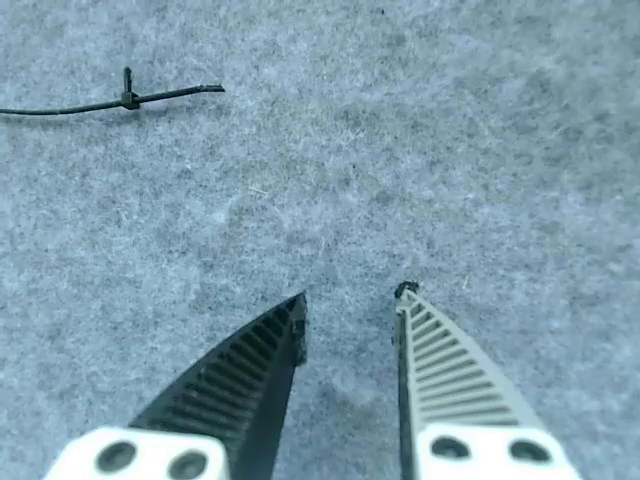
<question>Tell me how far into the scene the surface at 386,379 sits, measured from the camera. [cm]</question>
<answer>13.1 centimeters</answer>
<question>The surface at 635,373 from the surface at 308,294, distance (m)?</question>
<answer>0.088 meters</answer>
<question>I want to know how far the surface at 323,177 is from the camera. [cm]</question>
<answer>13.6 centimeters</answer>
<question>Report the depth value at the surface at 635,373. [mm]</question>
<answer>115 millimeters</answer>
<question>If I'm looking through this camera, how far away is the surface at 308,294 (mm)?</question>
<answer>137 millimeters</answer>
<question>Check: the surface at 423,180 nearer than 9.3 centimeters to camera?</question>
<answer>No</answer>
